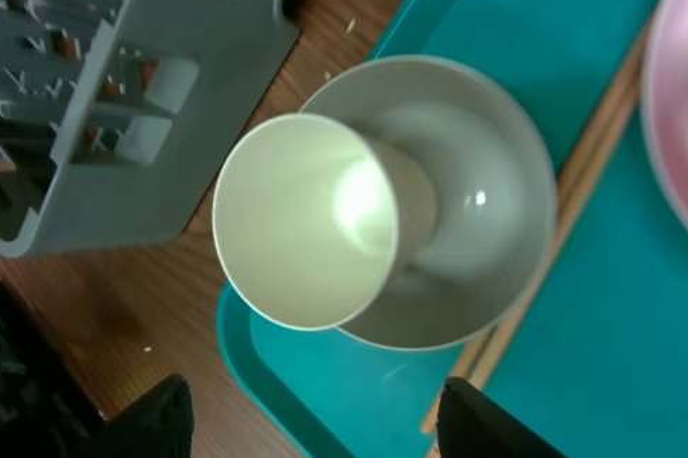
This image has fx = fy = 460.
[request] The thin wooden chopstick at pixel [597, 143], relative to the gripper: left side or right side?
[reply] Right.
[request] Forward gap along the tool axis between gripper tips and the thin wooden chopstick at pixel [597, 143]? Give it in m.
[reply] Approx. 0.117 metres.
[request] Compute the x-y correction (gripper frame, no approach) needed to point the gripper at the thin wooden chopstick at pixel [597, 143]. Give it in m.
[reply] Right by 0.118 metres, up by 0.027 metres.
